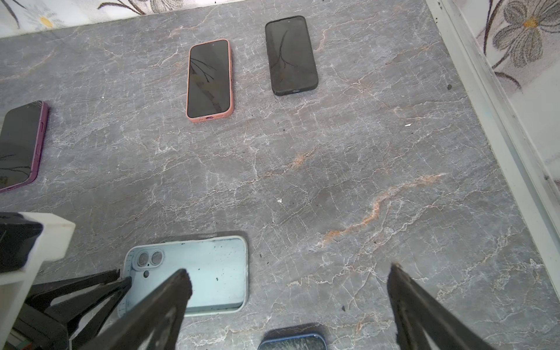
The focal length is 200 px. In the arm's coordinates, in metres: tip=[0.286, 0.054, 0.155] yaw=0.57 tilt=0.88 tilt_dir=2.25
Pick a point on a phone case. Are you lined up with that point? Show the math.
Phone case: pixel (228, 112)
Going straight down, the gripper lands at: (301, 267)
Offset right in the picture ≈ -0.104 m
Offset up in the picture ≈ 0.203 m
Picture right, in the arm's axes = (cos(yaw), sin(yaw)) = (cos(0.57), sin(0.57)) = (0.842, 0.540)
Picture up, in the arm's axes = (-sin(yaw), cos(yaw)) = (-0.540, 0.842)
Move = offset right × picture right + offset up × picture up = -0.104 × (0.842, 0.540) + 0.203 × (-0.540, 0.842) = (-0.197, 0.115) m
Target = tip + move = (0.286, 0.054) + (-0.197, 0.115) = (0.089, 0.169) m
Distance to move = √((-0.197)² + 0.115²) = 0.228 m
Lined up (within 0.02 m)? 0.228 ≥ 0.02, so no
